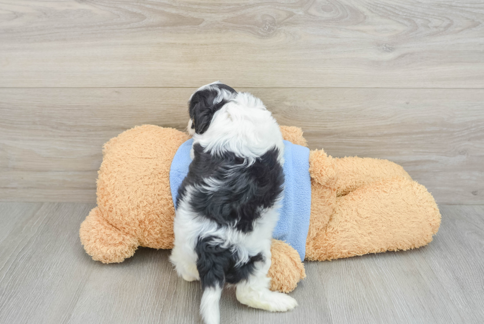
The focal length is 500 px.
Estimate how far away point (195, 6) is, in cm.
83.5
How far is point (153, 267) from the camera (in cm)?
82.3
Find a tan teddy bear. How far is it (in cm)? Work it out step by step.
Location: (334, 216)
Opposite edges: (99, 197), (440, 216)
Size in pixels = sqrt((440 - 99)**2 + (216 - 197)**2) = 342 px
Actual size ~ 56.0 cm
Distance from the camera = focal length * actual size / size in pixels = 500 * 56.0 / 342 = 81.9 cm
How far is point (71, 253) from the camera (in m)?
0.853
